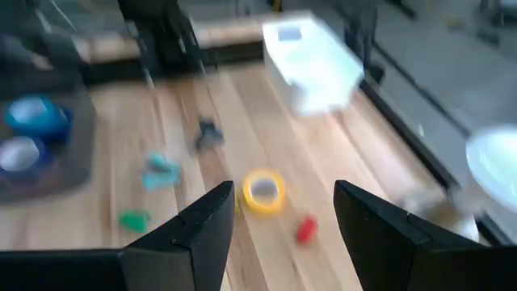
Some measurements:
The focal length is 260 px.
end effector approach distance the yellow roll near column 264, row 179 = 9.7 inches
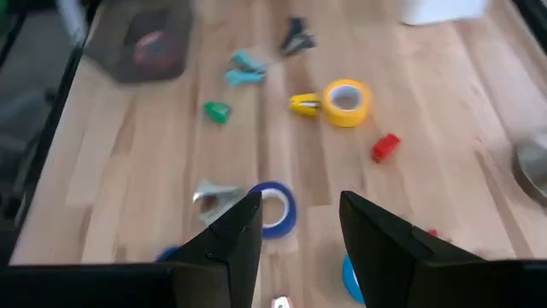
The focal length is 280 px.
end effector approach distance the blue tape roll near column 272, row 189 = 7.2 inches
